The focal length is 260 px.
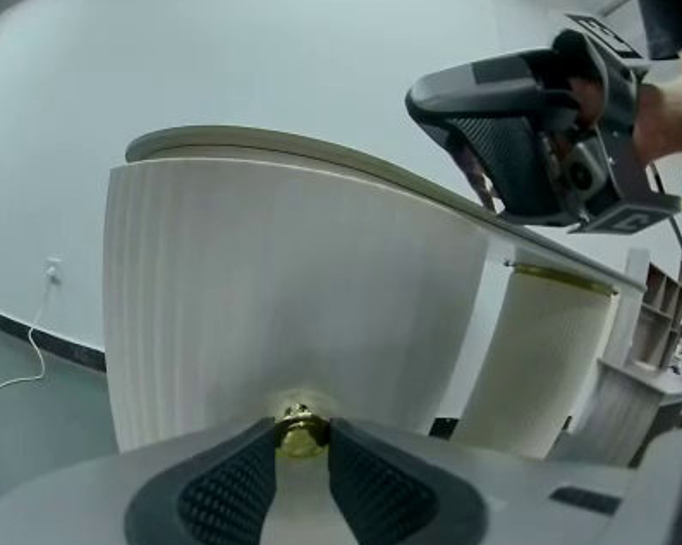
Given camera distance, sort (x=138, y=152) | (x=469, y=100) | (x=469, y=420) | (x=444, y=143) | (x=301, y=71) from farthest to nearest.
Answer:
(x=301, y=71) > (x=469, y=420) > (x=138, y=152) > (x=444, y=143) > (x=469, y=100)

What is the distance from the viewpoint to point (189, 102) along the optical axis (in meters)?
0.75

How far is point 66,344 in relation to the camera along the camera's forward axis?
2.349 ft

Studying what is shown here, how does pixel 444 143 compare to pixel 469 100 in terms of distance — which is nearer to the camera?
pixel 469 100

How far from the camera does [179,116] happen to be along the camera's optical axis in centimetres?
75.1

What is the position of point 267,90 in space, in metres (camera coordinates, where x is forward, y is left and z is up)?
(0.778, 0.236, 0.638)

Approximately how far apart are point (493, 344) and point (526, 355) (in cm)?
11.0

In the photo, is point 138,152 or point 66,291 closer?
point 138,152

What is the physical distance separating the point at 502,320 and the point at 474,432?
0.31m

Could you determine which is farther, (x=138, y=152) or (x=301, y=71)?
(x=301, y=71)

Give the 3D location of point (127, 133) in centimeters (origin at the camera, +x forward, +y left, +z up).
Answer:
(72.9, 78.6, 55.4)

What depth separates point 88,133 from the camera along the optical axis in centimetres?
69.8

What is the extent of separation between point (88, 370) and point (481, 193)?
135.2 centimetres

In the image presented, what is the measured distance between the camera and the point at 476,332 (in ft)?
3.07

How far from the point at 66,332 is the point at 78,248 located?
0.39 meters

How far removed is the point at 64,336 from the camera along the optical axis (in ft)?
2.40

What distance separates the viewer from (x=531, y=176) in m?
0.14

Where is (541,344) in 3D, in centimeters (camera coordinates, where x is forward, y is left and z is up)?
(52.4, -47.1, -15.8)

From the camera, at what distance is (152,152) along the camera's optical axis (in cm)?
20.2

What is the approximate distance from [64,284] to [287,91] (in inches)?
46.38

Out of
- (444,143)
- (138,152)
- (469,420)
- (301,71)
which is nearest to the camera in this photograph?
(444,143)

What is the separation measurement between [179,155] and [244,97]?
30.80 inches

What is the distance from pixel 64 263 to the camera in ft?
2.35
